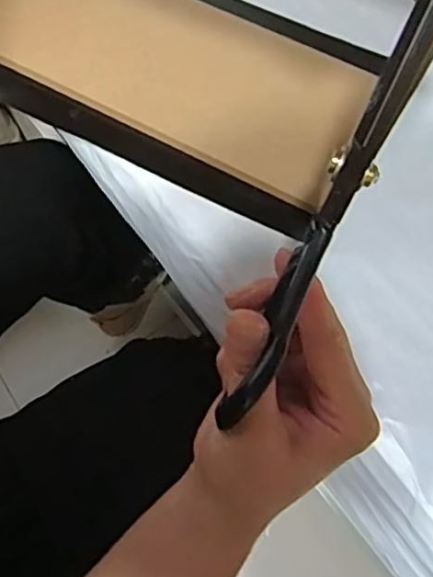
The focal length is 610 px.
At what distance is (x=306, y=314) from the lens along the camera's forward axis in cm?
28.6

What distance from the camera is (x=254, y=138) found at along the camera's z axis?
1.395ft

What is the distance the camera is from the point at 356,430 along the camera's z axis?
290 mm

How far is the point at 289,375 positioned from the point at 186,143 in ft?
0.63

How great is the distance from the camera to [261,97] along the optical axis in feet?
1.43

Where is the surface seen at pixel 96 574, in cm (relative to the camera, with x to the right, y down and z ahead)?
(-6.7, 15.2, 36.2)

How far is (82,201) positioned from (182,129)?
0.575ft

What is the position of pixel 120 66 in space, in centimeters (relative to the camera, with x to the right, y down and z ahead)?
(-7.3, -16.9, 43.8)

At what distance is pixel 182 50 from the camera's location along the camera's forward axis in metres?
0.45

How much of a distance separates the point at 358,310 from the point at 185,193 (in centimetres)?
14.1

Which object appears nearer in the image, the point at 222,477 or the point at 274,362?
the point at 274,362

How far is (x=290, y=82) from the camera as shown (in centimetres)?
43.9

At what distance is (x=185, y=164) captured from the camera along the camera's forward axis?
0.42m

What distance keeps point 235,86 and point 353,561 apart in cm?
87.3

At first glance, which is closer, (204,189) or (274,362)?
(274,362)

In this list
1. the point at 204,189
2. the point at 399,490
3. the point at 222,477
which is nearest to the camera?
the point at 222,477

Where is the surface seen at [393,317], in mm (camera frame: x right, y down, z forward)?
(113, 16, 403)

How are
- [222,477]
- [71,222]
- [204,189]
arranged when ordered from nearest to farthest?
[222,477]
[204,189]
[71,222]

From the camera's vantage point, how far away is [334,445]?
0.29m

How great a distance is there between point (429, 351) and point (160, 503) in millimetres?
185

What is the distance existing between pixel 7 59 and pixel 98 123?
0.09 m

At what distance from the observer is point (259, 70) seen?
44.2cm
